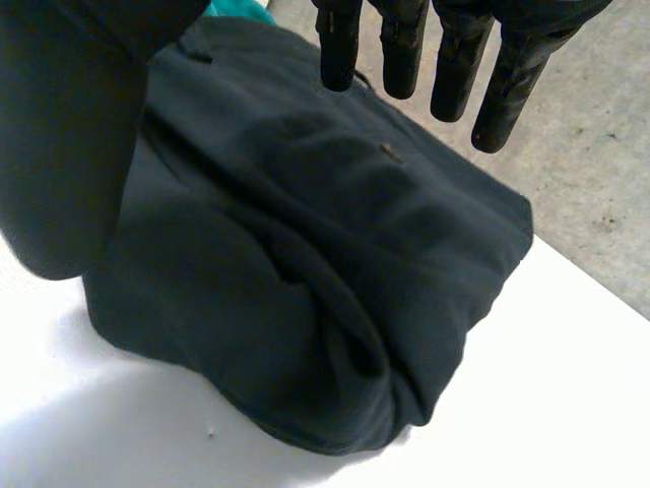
What is the depth separation between the point at (602, 352) and the point at (570, 78), the farther of the two (mm)? Reply in plain English. Answer: From the camera, the point at (570, 78) is more distant than the point at (602, 352) by 235 mm.
Range to the point at (632, 27) (mm)? Reply in plain English. Answer: Seen from the camera, the point at (632, 27) lies at a depth of 525 mm.
The point at (595, 270) or the point at (644, 339): which one is farther away from the camera? Reply in plain English. Answer: Ranking the point at (595, 270) and the point at (644, 339) by depth, the farther comes out as the point at (595, 270).
